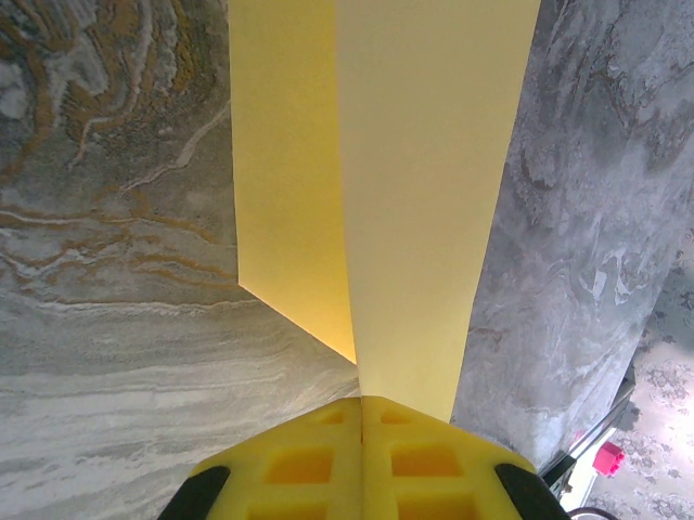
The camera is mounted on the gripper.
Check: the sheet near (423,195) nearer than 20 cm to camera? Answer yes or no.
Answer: yes
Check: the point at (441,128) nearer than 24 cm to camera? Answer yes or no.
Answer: yes
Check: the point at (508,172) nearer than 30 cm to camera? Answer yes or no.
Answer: yes
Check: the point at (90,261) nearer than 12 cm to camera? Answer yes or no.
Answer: yes
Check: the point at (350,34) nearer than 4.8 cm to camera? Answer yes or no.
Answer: no
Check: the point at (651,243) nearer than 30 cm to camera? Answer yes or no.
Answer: no
